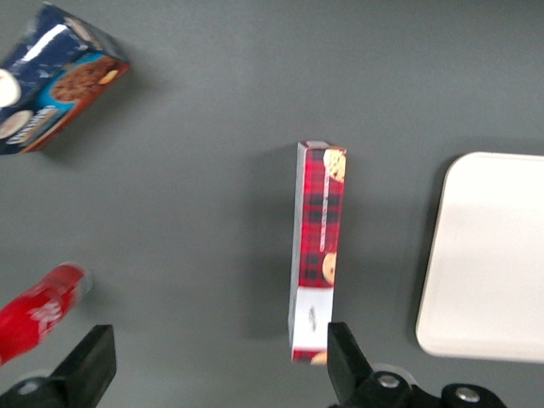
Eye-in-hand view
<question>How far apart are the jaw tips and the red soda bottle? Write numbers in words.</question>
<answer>eleven inches</answer>
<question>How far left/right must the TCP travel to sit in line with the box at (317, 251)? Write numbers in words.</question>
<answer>right three inches</answer>
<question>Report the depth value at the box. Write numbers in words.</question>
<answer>fourteen inches</answer>
